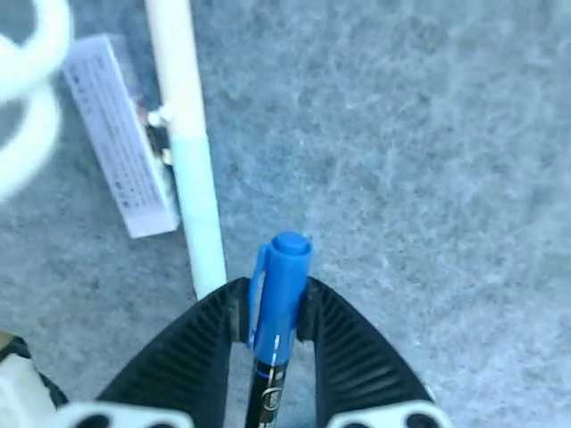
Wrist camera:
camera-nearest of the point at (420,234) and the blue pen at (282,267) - the blue pen at (282,267)
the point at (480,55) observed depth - 123 mm
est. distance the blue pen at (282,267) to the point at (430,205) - 62 mm
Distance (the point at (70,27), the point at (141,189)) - 53 mm
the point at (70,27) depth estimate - 122 mm
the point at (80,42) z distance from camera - 110 mm
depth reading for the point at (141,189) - 127 mm
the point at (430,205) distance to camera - 141 mm
